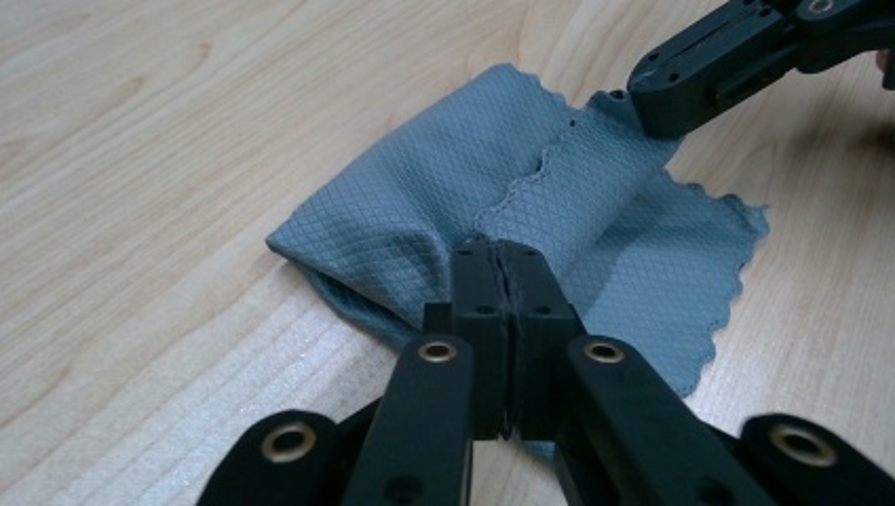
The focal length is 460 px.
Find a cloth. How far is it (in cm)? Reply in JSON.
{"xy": [444, 178], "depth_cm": 12.7}
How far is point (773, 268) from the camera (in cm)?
16.0
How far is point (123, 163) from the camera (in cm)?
16.7
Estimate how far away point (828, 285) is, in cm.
15.7
